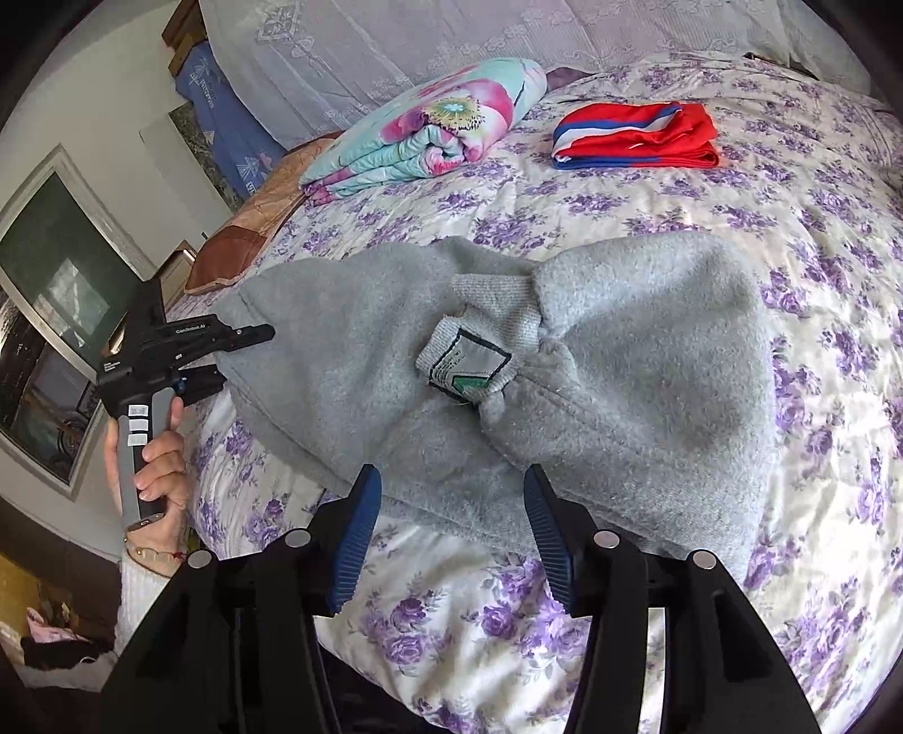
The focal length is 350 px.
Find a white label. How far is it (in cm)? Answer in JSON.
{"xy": [472, 360], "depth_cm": 19.3}
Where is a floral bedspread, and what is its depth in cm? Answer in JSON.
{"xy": [456, 625], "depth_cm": 14.0}
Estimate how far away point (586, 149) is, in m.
0.323
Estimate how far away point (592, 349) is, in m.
0.162
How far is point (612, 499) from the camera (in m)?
0.113
